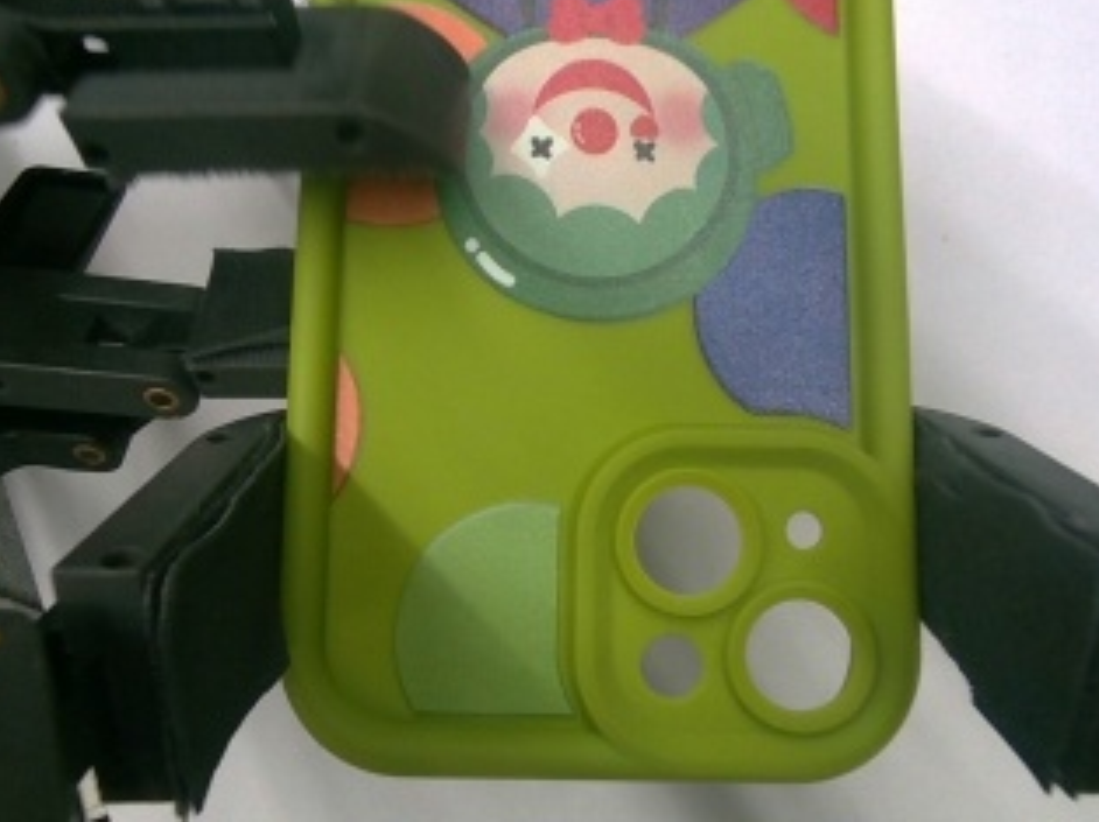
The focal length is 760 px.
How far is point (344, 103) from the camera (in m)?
0.068
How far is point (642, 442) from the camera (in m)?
0.081
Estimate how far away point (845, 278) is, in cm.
8.4
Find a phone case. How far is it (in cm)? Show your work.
Position in the image: (603, 533)
Opposite edges: (292, 381), (904, 381)
Apparent size = 904 - 292 = 612 px
Real size ~ 6.6 cm
Depth = focal length * real size / apparent size = 760 * 6.6 / 612 = 8.2 cm
